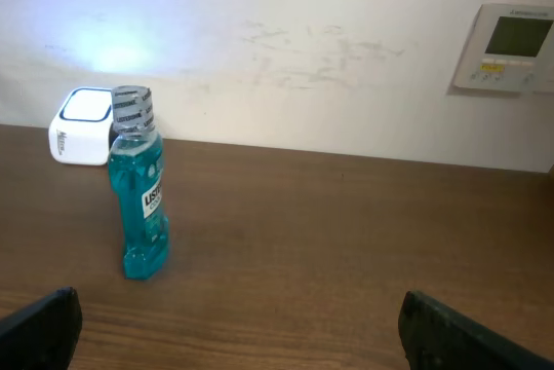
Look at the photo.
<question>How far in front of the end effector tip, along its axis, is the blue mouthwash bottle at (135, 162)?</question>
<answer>176 millimetres</answer>
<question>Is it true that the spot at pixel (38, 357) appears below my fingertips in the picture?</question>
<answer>yes</answer>
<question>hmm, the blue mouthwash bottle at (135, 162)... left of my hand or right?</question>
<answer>left</answer>
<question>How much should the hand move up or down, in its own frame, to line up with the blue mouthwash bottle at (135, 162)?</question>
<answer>down by 24 millimetres</answer>
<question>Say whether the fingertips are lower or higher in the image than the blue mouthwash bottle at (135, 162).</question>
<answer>lower</answer>
